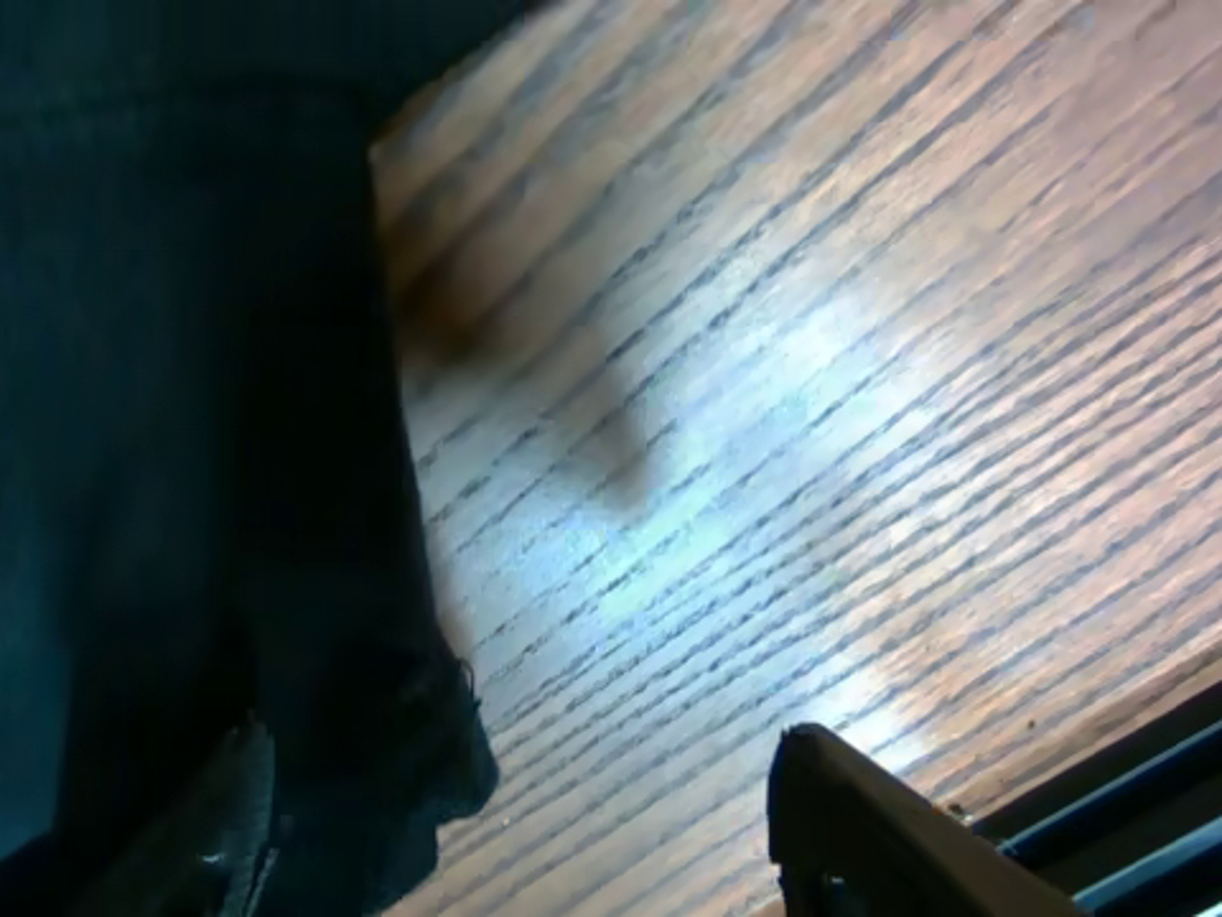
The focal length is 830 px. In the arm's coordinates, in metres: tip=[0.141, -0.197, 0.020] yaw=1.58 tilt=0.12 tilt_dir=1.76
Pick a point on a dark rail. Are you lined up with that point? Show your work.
Dark rail: pixel (1213, 762)
Where the gripper would land: (498, 596)
Offset right in the image ≈ 0.132 m
Offset up in the image ≈ -0.041 m
Image right, in the arm's axes = (cos(yaw), sin(yaw)) = (cos(1.58), sin(1.58)) = (-0.009, 1.000)
Image up, in the arm's axes = (-sin(yaw), cos(yaw)) = (-1.000, -0.009)
Move = offset right * image right + offset up * image up = 0.132 * (-0.009, 1.000) + (-0.041) * (-1.000, -0.009) = (0.040, 0.132) m
New position = tip + move = (0.141, -0.197) + (0.040, 0.132) = (0.181, -0.065) m
Length of the move = sqrt(0.040^2 + 0.132^2) = 0.138 m
Lined up (within 0.02 m)? 0.138 >= 0.02, so no
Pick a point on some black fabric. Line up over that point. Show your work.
Black fabric: pixel (14, 436)
Where the gripper would land: (498, 596)
Offset right in the image ≈ -0.061 m
Offset up in the image ≈ 0.029 m
Image right, in the arm's axes = (cos(yaw), sin(yaw)) = (cos(1.58), sin(1.58)) = (-0.009, 1.000)
Image up, in the arm's axes = (-sin(yaw), cos(yaw)) = (-1.000, -0.009)
Move = offset right * image right + offset up * image up = -0.061 * (-0.009, 1.000) + 0.029 * (-1.000, -0.009) = (-0.028, -0.061) m
New position = tip + move = (0.141, -0.197) + (-0.028, -0.061) = (0.113, -0.258) m
Length of the move = sqrt((-0.028)^2 + (-0.061)^2) = 0.067 m
Lined up before the move (within 0.02 m)? 0.067 >= 0.02, so no
